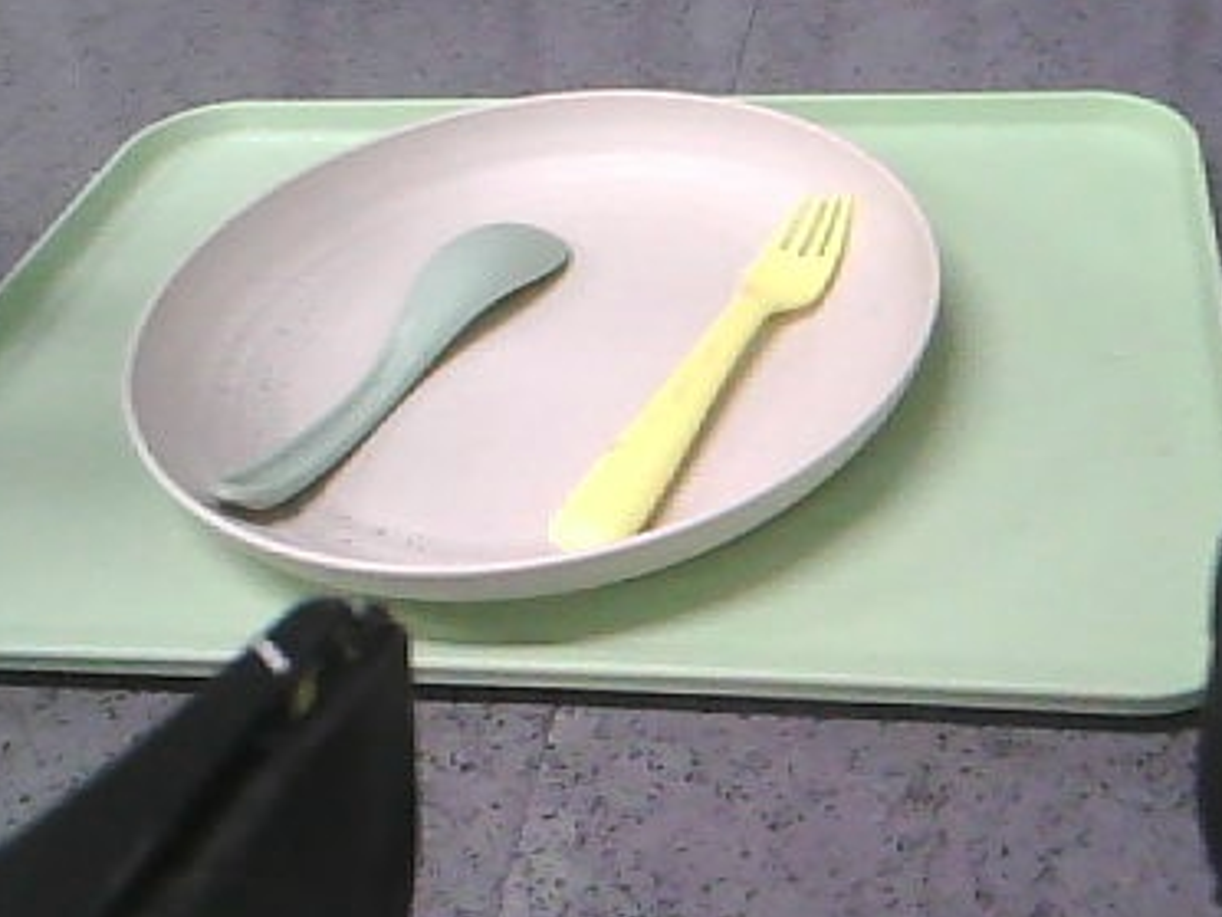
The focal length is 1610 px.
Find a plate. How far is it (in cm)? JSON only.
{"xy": [665, 185], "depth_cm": 53.6}
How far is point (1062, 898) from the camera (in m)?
0.32
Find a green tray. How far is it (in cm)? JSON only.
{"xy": [1010, 553], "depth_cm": 39.6}
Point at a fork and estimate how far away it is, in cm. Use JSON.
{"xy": [790, 274], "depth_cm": 49.0}
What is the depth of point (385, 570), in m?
0.37
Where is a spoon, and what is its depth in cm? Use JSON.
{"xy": [491, 264], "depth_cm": 49.3}
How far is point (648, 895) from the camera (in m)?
0.33
